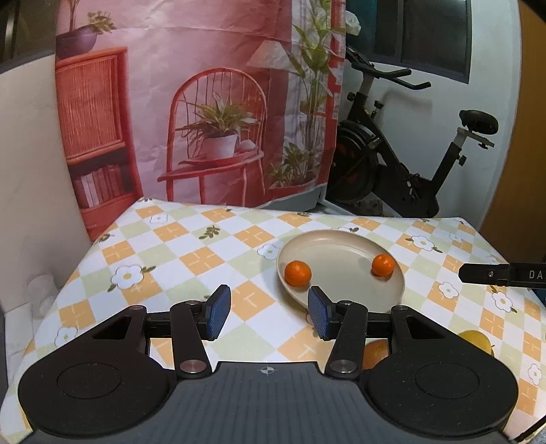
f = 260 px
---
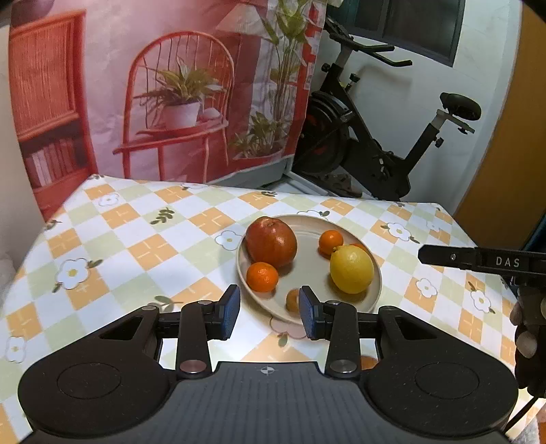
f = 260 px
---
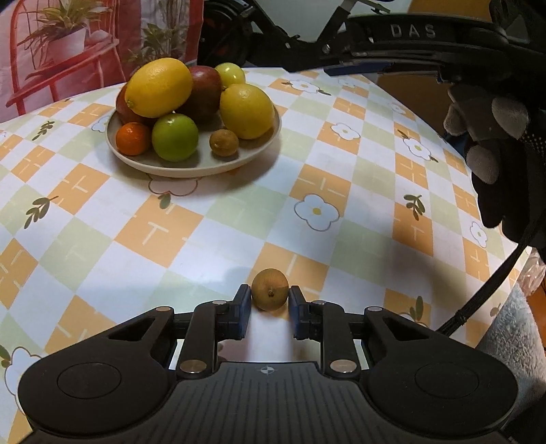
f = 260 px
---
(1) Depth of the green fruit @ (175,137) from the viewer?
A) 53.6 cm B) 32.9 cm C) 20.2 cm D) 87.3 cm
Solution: C)
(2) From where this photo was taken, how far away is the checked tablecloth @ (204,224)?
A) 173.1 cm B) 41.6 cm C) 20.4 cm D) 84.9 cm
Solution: C)
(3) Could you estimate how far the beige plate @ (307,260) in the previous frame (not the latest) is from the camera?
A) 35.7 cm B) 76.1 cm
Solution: A)
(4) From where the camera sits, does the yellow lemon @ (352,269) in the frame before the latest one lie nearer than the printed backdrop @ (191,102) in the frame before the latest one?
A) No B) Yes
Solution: B)
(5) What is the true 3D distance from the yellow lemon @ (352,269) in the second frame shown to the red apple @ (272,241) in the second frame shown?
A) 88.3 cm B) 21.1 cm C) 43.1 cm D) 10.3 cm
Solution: D)
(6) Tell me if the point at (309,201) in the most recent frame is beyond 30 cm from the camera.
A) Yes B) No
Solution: B)
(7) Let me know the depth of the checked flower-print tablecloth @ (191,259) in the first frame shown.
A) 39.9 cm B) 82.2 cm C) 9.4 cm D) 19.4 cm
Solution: A)
